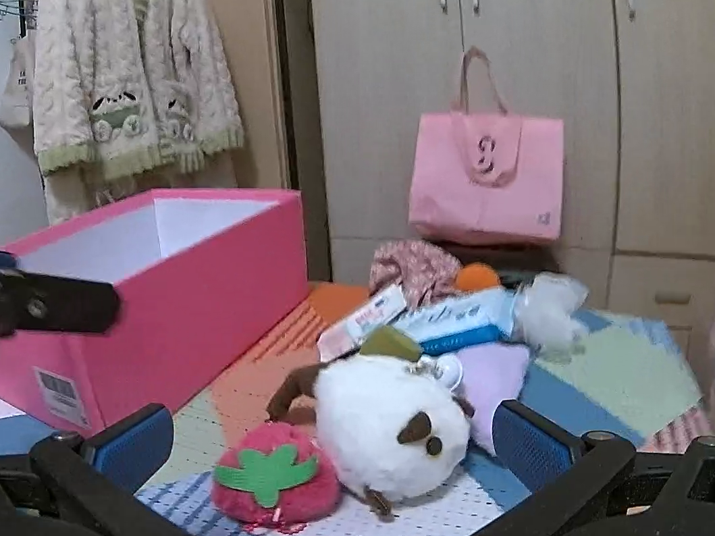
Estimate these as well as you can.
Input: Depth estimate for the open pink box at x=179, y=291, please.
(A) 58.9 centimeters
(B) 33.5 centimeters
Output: (B)
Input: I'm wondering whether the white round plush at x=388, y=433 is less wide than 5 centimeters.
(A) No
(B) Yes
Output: (A)
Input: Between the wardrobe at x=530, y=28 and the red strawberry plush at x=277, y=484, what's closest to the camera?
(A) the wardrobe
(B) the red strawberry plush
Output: (B)
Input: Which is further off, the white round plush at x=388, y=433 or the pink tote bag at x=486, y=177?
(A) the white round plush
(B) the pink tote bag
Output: (B)
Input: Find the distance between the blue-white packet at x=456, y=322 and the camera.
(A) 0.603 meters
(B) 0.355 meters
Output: (B)
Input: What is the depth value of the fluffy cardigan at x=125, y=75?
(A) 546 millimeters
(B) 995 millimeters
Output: (B)
